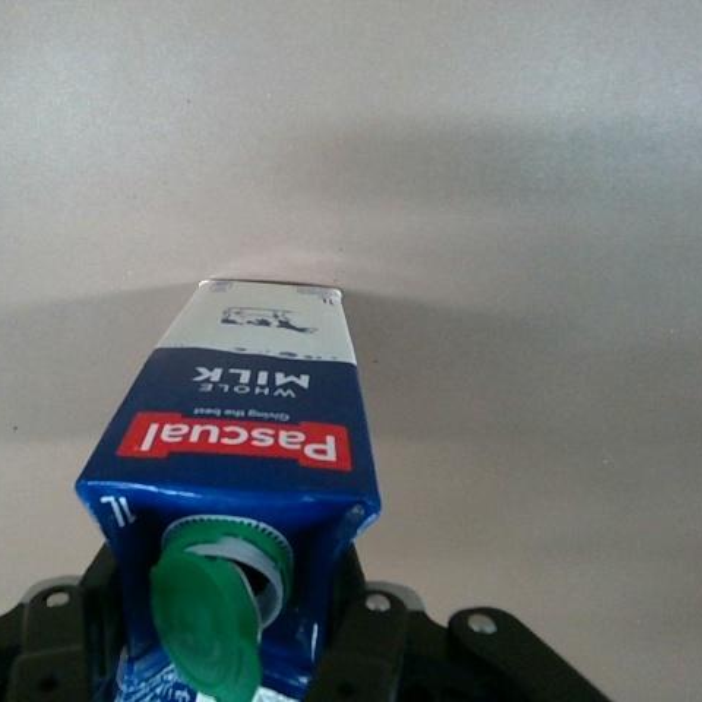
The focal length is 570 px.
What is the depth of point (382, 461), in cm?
34.0
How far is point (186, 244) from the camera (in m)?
0.295
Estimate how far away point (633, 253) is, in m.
0.293
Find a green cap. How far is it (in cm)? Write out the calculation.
Position in the image: (206, 610)
Opposite edges: (151, 587), (261, 618)
Span in the image = sqrt((261 - 151)^2 + (618 - 587)^2) = 114 px
Real span: about 2.5 cm
Distance = focal length * real span / span in the image = 570 * 2.5 / 114 = 12.5 cm
